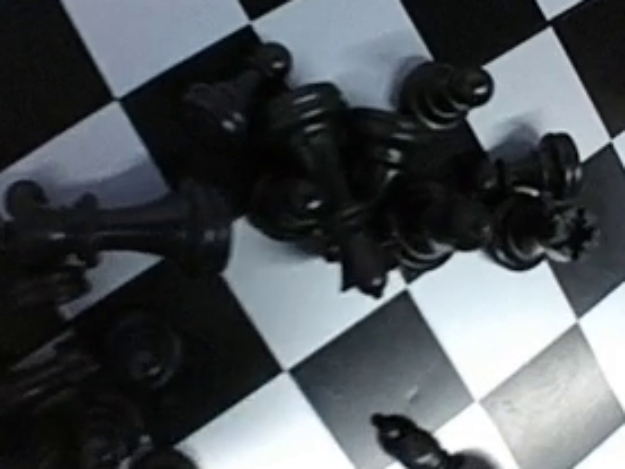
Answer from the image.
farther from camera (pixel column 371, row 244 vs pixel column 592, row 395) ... pixel column 592, row 395
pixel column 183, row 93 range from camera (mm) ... 153
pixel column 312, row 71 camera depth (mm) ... 159
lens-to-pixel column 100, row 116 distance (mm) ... 149
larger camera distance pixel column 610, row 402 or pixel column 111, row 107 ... pixel column 610, row 402
